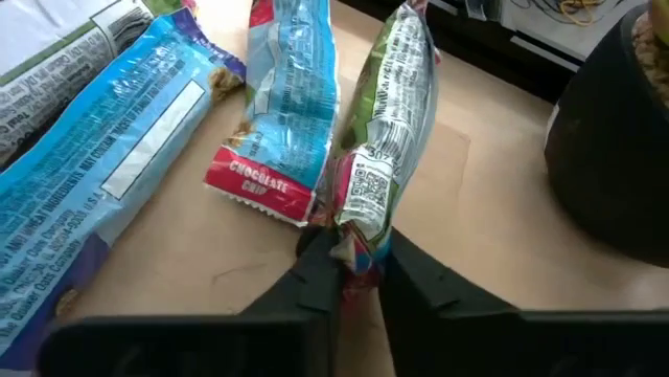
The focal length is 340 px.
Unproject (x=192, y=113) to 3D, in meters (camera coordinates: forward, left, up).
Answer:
(0.109, 0.045, 0.023)

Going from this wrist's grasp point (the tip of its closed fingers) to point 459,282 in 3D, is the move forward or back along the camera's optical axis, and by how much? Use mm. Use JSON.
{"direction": "back", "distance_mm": 39}

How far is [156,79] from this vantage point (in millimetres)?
105

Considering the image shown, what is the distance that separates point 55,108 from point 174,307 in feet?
0.222

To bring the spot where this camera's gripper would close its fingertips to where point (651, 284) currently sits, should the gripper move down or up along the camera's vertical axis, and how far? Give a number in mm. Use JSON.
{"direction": "down", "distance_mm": 20}

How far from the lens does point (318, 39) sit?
0.127 meters

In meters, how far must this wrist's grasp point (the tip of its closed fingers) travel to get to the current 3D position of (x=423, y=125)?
0.044

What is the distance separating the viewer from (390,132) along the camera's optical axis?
10.2 cm

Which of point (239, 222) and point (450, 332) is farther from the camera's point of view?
point (239, 222)

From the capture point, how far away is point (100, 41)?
0.103 metres

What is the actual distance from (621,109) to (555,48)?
0.272 feet

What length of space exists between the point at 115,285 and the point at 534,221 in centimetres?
14.7

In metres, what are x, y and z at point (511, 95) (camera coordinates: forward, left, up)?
(0.174, -0.092, 0.046)

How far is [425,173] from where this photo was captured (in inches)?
5.34

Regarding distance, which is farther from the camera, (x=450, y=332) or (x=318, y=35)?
(x=318, y=35)

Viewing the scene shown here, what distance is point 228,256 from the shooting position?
0.101 m

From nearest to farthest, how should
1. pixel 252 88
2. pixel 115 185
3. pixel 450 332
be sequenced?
pixel 450 332 < pixel 115 185 < pixel 252 88

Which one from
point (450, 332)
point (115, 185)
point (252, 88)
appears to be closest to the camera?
point (450, 332)

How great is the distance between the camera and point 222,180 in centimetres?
9.9

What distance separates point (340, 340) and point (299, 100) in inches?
3.01

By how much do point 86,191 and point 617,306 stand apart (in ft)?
0.578

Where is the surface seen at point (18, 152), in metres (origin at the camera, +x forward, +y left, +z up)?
(0.094, 0.088, 0.009)

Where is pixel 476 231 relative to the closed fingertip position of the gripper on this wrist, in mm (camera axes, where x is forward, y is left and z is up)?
(18, -43, 1)

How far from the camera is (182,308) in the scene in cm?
9.2

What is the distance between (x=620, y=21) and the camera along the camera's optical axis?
11.5 centimetres

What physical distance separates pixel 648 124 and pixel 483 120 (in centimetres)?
6.5

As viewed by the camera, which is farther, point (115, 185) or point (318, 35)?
point (318, 35)
